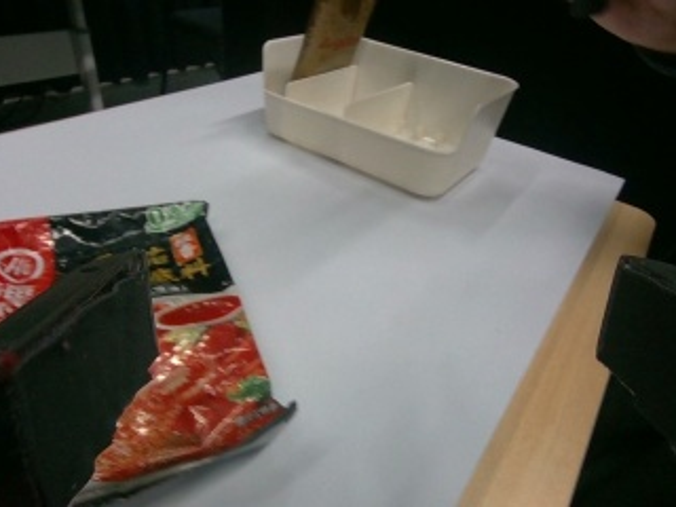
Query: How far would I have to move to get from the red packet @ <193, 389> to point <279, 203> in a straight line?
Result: 22.0 cm
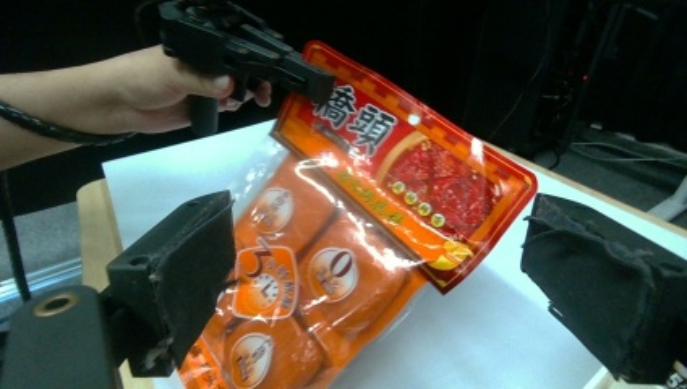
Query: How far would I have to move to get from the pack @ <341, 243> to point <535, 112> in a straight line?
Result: 160.6 cm
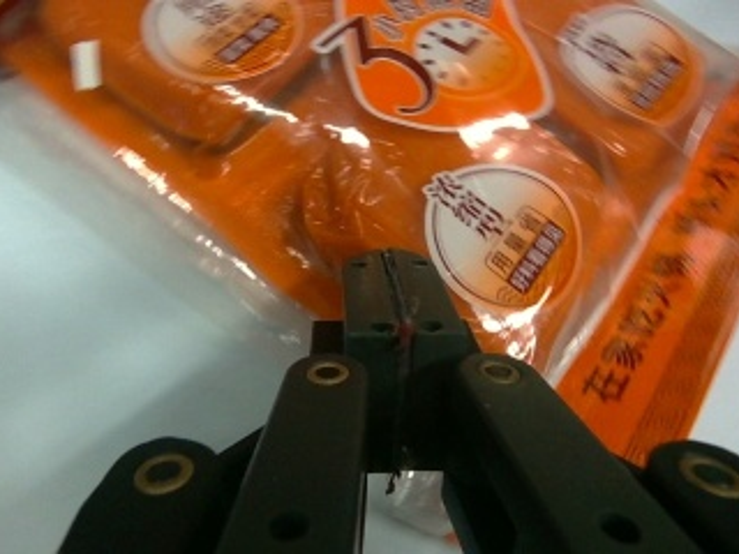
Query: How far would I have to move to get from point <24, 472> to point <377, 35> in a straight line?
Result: 12.0 cm
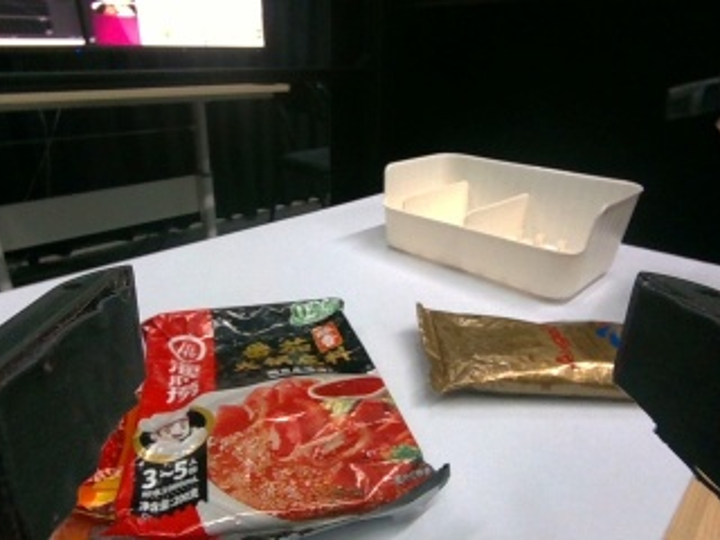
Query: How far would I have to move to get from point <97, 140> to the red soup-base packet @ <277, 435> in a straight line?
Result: 196.3 cm
